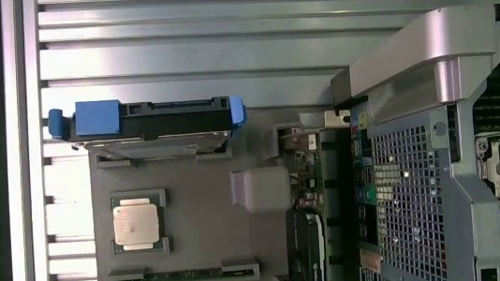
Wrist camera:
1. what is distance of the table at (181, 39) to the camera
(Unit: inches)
15.2 in
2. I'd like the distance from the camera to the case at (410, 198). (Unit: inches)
10.9 in
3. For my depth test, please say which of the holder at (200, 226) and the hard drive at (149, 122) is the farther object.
The holder
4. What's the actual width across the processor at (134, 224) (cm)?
4.5 cm
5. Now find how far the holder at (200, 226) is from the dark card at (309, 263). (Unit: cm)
11.5 cm
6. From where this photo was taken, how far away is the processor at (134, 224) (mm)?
357 mm
